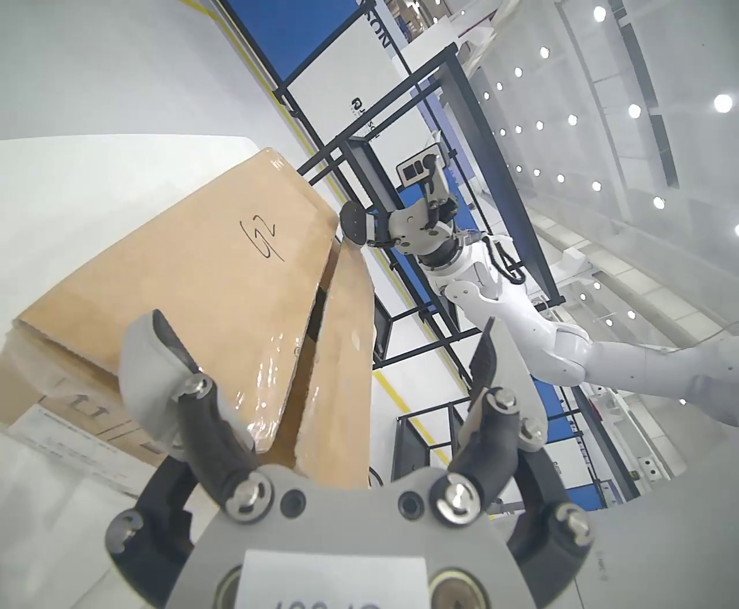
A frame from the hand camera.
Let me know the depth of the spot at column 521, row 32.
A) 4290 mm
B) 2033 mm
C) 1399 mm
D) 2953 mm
A) 4290 mm

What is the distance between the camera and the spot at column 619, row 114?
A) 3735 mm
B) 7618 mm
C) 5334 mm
A) 3735 mm

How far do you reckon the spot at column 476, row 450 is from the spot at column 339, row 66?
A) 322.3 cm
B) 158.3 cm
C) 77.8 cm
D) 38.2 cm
A) 322.3 cm

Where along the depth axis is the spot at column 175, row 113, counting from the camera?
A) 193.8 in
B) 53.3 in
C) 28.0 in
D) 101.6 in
B) 53.3 in

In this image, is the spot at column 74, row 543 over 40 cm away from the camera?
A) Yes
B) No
B) No

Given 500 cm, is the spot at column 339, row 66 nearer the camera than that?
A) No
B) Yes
B) Yes

